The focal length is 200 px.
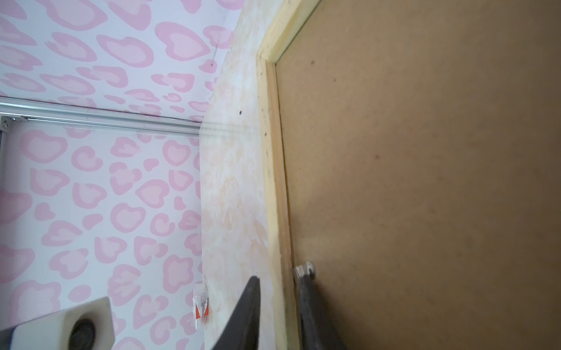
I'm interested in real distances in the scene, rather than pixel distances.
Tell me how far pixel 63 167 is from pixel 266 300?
0.57 metres

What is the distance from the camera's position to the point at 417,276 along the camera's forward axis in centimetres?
5.4

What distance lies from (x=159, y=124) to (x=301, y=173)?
0.56 m

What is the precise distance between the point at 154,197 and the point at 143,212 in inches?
1.72

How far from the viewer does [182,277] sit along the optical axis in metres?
0.53

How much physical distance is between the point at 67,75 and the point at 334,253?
1.738 ft

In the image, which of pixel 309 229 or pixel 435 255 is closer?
pixel 435 255

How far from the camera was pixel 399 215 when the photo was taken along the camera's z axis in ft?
0.19

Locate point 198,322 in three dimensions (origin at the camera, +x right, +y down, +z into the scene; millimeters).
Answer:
(-164, 283, 402)

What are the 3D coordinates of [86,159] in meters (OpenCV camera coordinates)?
(-0.462, -0.037, 0.470)

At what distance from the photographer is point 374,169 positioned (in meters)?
0.07

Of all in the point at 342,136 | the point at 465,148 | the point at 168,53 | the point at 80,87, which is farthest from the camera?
the point at 80,87

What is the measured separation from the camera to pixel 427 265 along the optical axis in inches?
2.04

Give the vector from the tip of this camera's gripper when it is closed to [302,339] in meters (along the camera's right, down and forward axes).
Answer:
(0.012, 0.021, -0.004)

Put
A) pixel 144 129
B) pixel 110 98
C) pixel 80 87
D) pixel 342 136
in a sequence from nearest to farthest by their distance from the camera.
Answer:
pixel 342 136, pixel 80 87, pixel 110 98, pixel 144 129

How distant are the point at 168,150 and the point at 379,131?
60.8 cm

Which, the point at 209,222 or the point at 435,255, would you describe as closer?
the point at 435,255

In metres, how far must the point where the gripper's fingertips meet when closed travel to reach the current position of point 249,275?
0.12

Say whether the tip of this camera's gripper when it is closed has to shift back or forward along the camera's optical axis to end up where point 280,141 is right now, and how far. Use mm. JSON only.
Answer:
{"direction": "forward", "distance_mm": 21}

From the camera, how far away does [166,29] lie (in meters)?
0.28

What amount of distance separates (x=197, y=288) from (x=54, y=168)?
0.41 metres

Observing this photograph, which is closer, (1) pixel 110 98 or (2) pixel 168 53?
(2) pixel 168 53

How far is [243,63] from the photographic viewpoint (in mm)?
212

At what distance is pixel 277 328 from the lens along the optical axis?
0.11 meters

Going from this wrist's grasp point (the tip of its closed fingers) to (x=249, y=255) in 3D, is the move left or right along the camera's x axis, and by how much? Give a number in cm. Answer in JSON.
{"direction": "left", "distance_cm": 2.8}

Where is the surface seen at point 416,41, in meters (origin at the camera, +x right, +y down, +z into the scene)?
(0.038, -0.035, 0.054)

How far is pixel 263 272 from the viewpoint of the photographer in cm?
16.8
